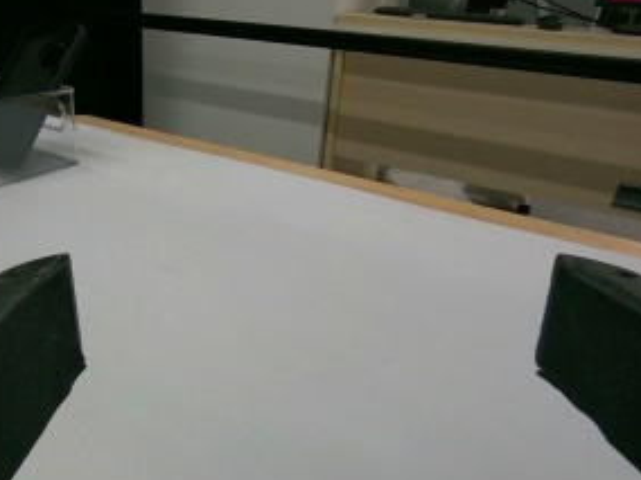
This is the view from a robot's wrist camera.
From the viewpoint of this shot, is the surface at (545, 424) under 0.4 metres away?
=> Yes
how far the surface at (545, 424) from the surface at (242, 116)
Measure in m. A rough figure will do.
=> Around 1.56 metres, point to point.
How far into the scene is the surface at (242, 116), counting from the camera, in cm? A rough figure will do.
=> Depth: 166 centimetres.
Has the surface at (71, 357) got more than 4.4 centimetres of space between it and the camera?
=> Yes
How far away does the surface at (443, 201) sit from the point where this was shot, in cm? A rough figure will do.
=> 53 centimetres or so.
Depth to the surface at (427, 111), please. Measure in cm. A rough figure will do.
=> The surface at (427, 111) sits about 146 centimetres away.
